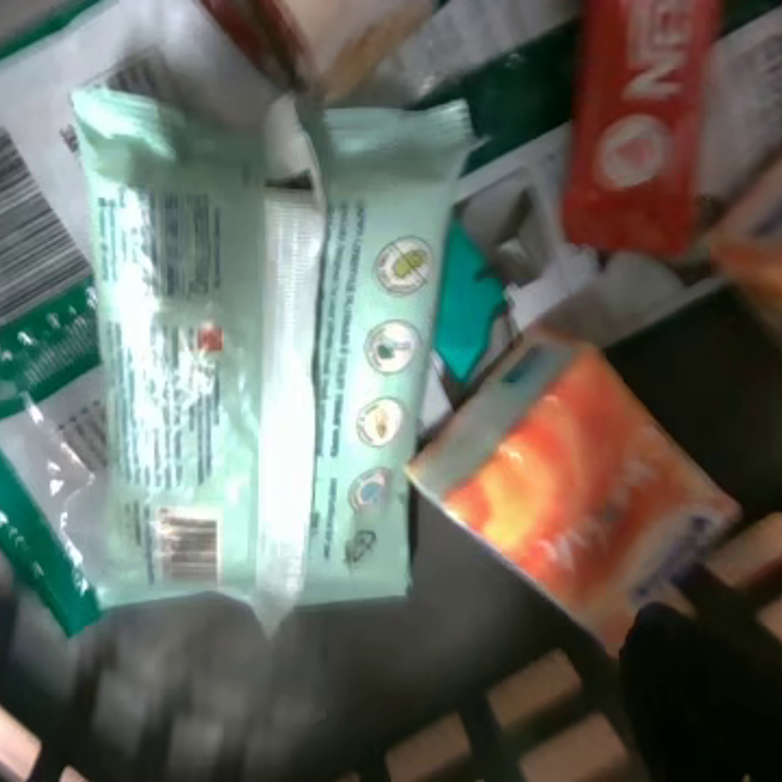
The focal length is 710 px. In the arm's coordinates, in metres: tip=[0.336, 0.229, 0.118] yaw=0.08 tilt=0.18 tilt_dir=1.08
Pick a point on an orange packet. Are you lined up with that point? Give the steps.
Orange packet: at (557, 470)
Going straight down, the gripper lands at: (264, 444)
Error right in the image: about 0.068 m
Error up in the image: about -0.005 m
Image right, in the arm's axes = (cos(yaw), sin(yaw)) = (cos(0.08), sin(0.08)) = (0.997, 0.080)
Image up, in the arm's axes = (-sin(yaw), cos(yaw)) = (-0.080, 0.997)
Move = error right * image right + error up * image up = 0.068 * (0.997, 0.080) + (-0.005) * (-0.080, 0.997) = (0.068, 0.000) m
Goal = tip + move = (0.336, 0.229) + (0.068, 0.000) = (0.404, 0.229) m
Length of the move = sqrt(0.068^2 + 0.000^2) = 0.068 m
Lined up (within 0.02 m)? 0.068 >= 0.02, so no
